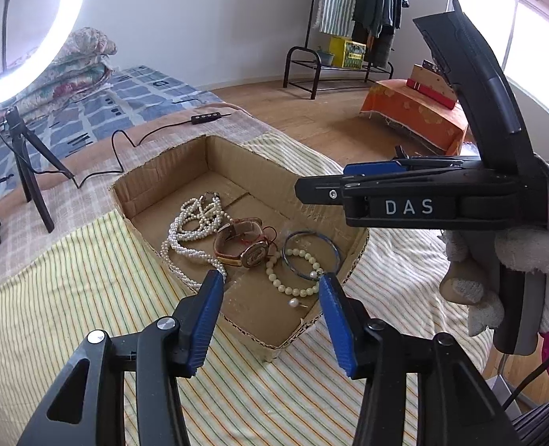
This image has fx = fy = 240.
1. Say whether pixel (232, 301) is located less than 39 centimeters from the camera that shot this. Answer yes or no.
Yes.
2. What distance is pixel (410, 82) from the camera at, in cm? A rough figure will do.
136
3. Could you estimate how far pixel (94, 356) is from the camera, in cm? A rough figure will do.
5
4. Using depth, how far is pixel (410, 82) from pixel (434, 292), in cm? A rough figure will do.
176
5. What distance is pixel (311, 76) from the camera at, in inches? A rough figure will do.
81
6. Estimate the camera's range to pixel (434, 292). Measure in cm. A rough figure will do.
26
